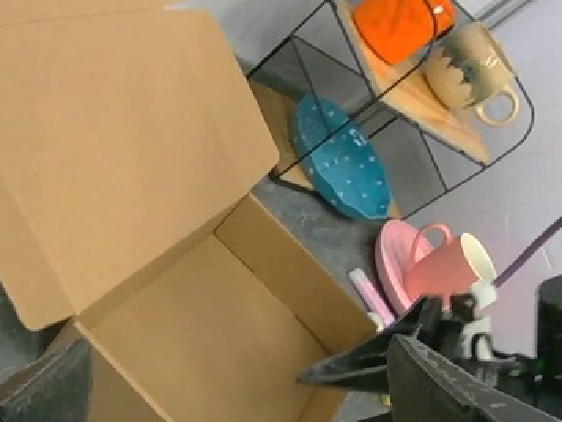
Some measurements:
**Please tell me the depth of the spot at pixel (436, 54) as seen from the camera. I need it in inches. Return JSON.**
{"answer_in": 32.4}

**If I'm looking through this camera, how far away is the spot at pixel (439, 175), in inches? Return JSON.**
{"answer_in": 37.4}

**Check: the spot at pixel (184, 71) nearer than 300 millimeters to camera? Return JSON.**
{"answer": false}

